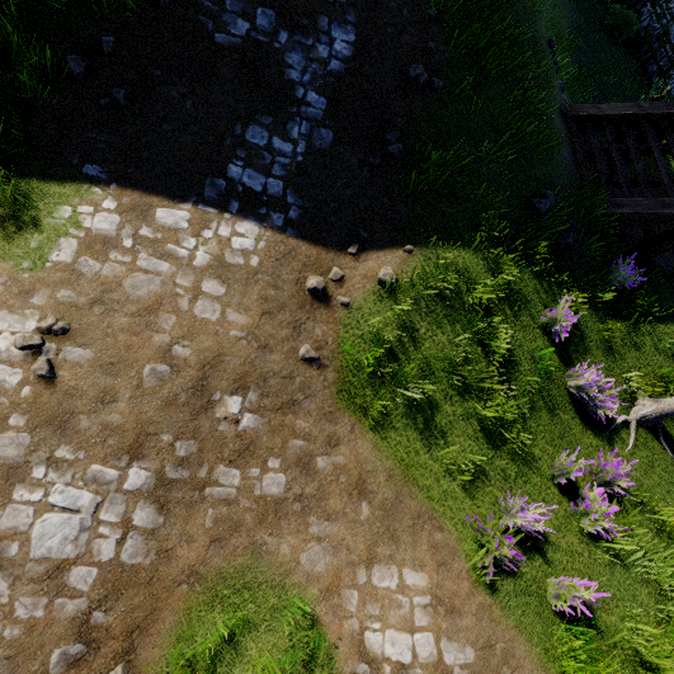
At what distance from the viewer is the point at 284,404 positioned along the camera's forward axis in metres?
5.34

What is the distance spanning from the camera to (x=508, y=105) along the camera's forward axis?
289 inches

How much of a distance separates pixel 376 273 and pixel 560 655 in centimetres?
536

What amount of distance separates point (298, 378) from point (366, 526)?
2036 millimetres

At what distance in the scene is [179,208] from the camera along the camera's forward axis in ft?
18.0

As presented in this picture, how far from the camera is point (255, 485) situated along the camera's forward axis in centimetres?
492

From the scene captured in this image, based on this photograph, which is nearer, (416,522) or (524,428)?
(416,522)

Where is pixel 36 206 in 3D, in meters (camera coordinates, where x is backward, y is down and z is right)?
(-4.95, -1.62, -3.73)

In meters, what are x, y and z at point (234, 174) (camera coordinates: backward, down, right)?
(-5.84, -2.37, -1.50)

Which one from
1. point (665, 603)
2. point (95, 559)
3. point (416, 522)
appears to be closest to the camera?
point (95, 559)

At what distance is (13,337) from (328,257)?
13.3 feet

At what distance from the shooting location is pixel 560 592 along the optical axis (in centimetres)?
530

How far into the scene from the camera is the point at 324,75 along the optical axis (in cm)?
638

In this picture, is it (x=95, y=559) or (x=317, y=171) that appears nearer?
(x=95, y=559)

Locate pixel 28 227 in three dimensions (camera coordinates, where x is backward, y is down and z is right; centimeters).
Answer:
(-492, -135, -380)

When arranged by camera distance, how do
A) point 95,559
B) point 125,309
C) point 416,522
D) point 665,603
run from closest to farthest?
point 95,559 < point 125,309 < point 416,522 < point 665,603

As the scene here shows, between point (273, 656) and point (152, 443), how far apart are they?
2.57 m

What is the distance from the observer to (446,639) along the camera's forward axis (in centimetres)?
477

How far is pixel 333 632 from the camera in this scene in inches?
176

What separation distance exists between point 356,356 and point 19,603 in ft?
14.7

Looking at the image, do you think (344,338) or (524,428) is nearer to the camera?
(344,338)

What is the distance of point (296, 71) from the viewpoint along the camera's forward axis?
246 inches

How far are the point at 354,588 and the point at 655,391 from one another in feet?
21.9
